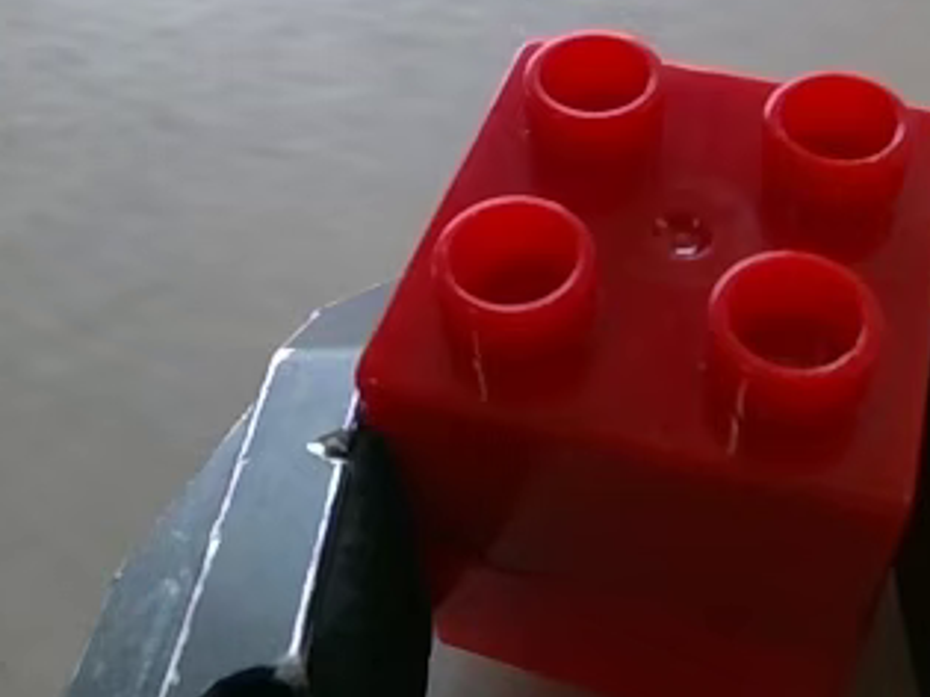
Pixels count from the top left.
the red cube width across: 33 millimetres.
